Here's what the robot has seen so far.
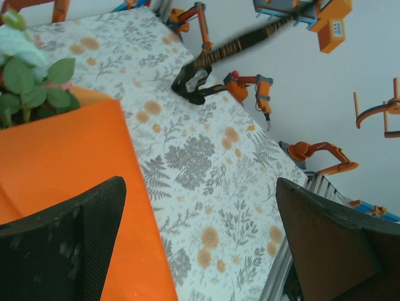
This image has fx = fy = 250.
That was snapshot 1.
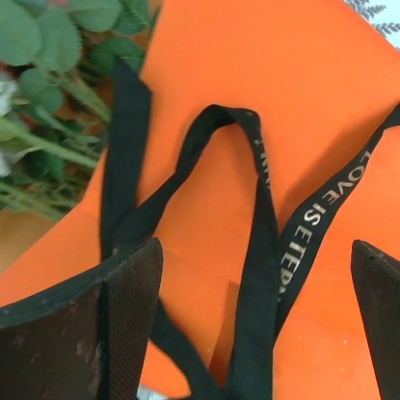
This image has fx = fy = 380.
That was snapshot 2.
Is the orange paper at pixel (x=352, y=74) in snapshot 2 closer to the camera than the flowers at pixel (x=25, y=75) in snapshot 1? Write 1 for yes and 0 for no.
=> 1
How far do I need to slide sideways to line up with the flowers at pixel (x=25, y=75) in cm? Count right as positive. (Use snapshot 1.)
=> -25.3
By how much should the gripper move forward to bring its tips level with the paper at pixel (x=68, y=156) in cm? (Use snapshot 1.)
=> 13.9
